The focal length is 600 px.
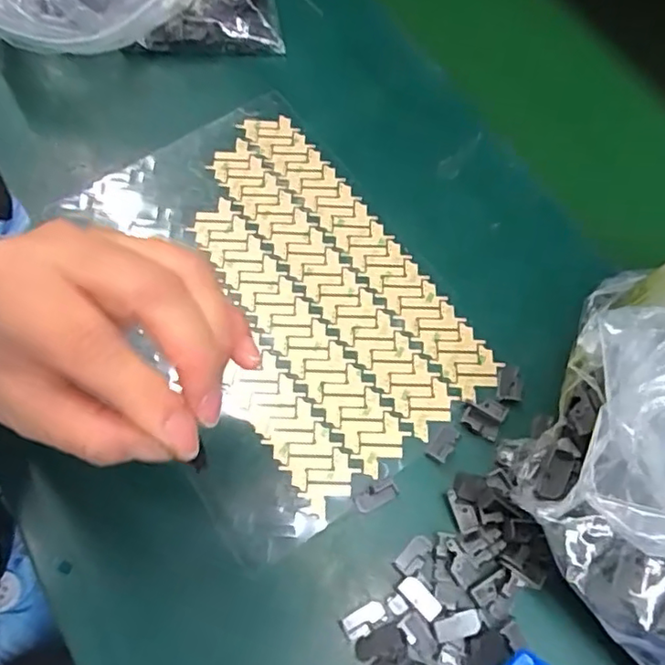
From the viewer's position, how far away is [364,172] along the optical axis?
382 millimetres

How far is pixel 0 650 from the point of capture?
0.302 meters

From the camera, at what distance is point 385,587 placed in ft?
0.940

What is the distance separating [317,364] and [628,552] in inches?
6.86

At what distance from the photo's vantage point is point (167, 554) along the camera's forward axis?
29.0cm

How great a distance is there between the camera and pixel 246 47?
41.8cm

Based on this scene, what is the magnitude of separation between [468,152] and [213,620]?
0.316m

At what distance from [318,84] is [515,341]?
22.4 centimetres

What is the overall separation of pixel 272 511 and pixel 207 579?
44 millimetres

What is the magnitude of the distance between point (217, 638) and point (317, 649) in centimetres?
4.7

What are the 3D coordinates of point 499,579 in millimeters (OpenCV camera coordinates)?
(80, 119, 287)

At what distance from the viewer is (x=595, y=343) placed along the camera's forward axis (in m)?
0.229

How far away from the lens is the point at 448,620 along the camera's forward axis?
0.275 meters

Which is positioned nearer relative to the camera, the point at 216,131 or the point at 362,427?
the point at 362,427

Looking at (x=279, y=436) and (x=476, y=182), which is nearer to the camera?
(x=279, y=436)

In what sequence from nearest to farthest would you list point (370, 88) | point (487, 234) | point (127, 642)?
point (127, 642) → point (487, 234) → point (370, 88)

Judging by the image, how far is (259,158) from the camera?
1.263 feet

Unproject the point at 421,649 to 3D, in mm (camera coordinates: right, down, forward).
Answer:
(41, 145, 273)

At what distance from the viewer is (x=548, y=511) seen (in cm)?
23.6

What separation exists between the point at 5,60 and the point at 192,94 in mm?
125

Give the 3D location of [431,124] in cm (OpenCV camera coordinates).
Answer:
(6.7, -14.1, 40.3)

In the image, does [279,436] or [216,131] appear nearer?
[279,436]

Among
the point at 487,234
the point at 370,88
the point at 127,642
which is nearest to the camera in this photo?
the point at 127,642
